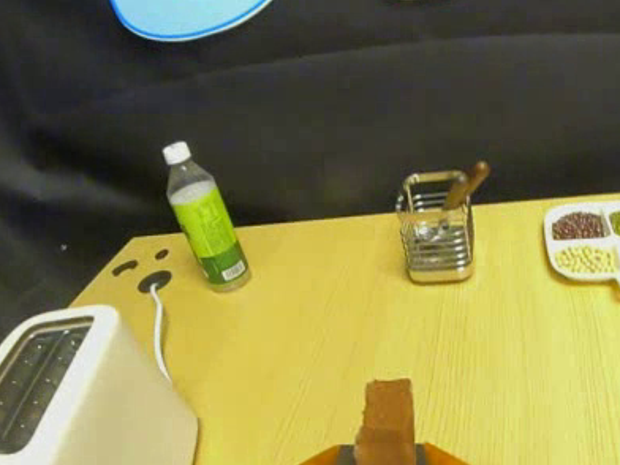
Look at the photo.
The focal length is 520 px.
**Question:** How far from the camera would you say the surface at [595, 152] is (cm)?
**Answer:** It's about 65.5 cm away.

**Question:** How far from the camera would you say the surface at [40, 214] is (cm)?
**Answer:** It's about 94.2 cm away.

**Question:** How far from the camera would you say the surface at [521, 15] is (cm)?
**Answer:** It's about 57.5 cm away.

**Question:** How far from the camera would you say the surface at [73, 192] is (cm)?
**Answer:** It's about 91.3 cm away.

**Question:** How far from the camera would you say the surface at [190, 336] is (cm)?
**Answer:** It's about 58.8 cm away.

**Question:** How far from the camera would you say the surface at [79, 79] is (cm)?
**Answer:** It's about 77.3 cm away.

